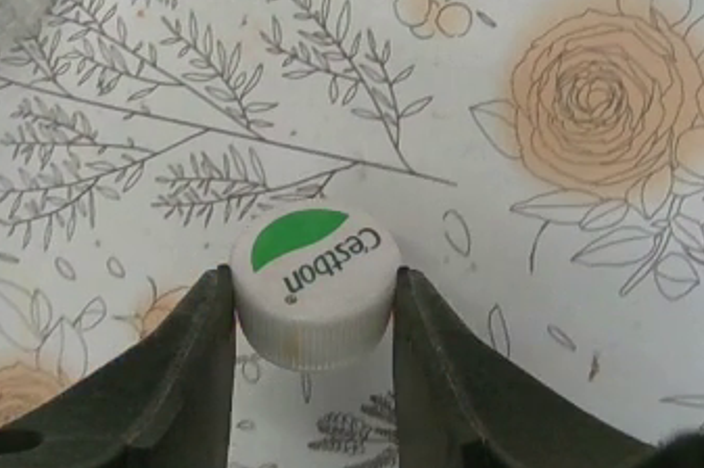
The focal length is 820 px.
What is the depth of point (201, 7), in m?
0.21
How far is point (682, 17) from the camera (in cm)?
17.7
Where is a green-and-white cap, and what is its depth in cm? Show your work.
Pixel: (312, 266)
Edges: (297, 368), (325, 205)
Apparent size = √((325 - 297)² + (368 - 205)²) = 165 px
Actual size ≈ 3.0 cm
Depth = focal length × actual size / apparent size = 820 × 3.0 / 165 = 14.9 cm
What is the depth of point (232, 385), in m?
0.11
